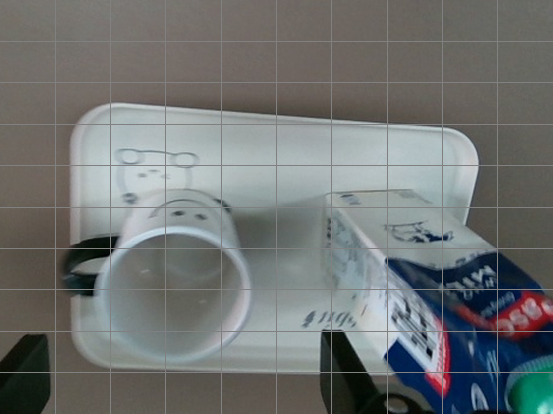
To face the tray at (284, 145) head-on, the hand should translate 2.4 inches to the right and 2.5 inches up.
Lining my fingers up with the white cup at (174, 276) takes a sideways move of 1.0 inches to the left.
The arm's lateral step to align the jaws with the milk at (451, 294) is 5.1 inches to the right.
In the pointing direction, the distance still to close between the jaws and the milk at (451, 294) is 2.7 inches.
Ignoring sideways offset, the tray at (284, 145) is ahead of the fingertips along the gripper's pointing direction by 7.5 inches.
